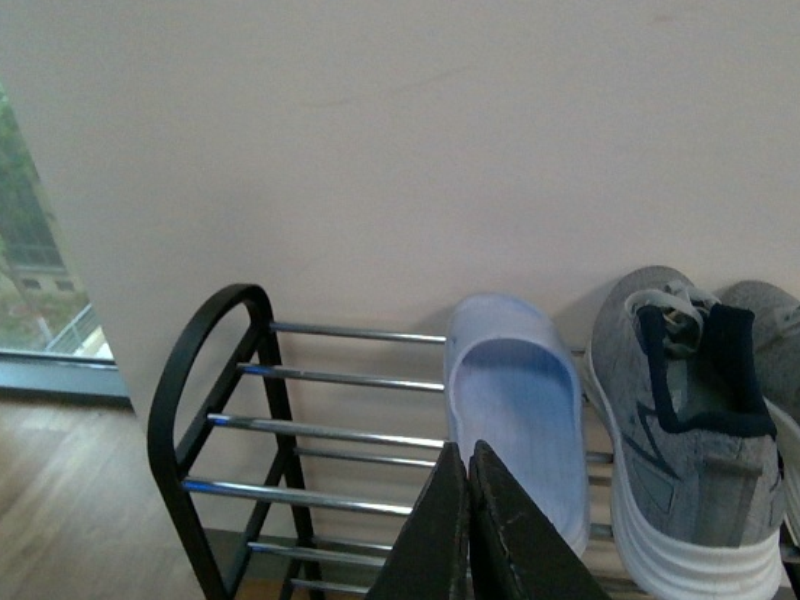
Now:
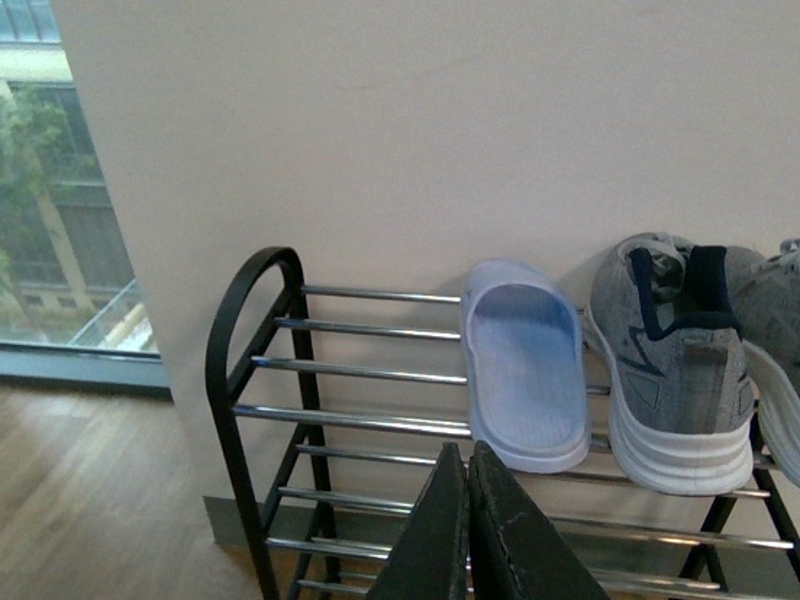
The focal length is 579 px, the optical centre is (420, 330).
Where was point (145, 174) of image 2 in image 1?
[92, 199]
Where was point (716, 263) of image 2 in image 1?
[741, 331]
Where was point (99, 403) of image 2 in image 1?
[77, 415]
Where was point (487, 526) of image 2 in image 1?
on the gripper
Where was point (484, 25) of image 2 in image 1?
[469, 34]
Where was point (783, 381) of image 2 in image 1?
out of view
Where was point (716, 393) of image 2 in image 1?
[744, 507]
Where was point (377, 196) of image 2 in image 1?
[351, 224]
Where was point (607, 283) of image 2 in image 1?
[611, 334]
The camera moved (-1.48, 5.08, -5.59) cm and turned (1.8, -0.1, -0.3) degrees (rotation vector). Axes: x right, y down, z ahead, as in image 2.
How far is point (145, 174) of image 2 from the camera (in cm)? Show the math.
Same point in image 1: (92, 199)
Lens distortion: small
Corrected for the turn = (92, 199) rotated by (-1.8, 0.1, 0.3) degrees = (96, 216)
Disparity in x = 96 - 145 = -49 px
Pixels from centre = 96 - 420 = -324 px
Depth = (focal length * move right - pixels from centre * move ahead) / disparity = (579 * (-1.48) - (-324) * (-5.59)) / (-49) = (-856.92 - 1811.16) / (-49) = -2668.08 / (-49) = 54.5 cm
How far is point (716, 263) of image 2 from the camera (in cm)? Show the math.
Same point in image 1: (741, 331)
Lens distortion: small
Corrected for the turn = (741, 331) rotated by (-1.8, 0.1, 0.3) degrees = (742, 351)
Disparity in y = 351 - 263 = 88 px
Pixels from centre = 351 - 330 = 21 px
Depth = (focal length * move down - pixels from centre * move ahead) / disparity = (579 * 5.08 - 21 * (-5.59)) / 88 = (2941.32 - (-117.39)) / 88 = 3058.71 / 88 = 34.8 cm
